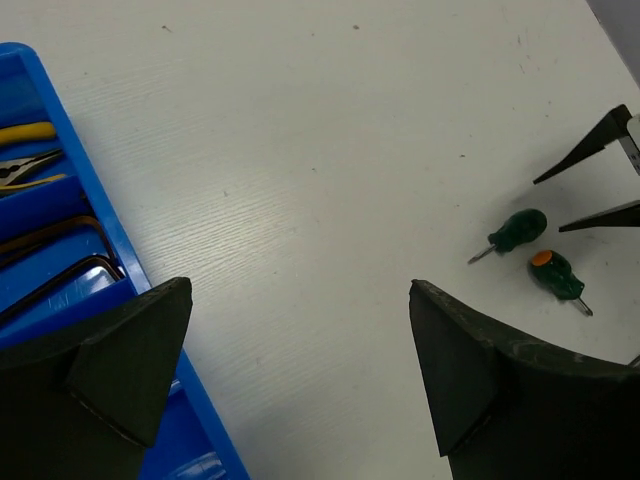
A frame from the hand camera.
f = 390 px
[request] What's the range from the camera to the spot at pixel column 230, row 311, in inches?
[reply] About 13.3 inches.
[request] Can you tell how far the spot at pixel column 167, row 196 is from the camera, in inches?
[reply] About 13.7 inches.
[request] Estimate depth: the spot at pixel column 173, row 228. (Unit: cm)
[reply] About 34.2 centimetres.
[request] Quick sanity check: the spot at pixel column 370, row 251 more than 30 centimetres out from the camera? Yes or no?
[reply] Yes.
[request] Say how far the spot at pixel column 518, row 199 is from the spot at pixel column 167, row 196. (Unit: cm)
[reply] About 38.2 centimetres.
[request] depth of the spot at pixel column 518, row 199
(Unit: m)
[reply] About 0.453 metres.
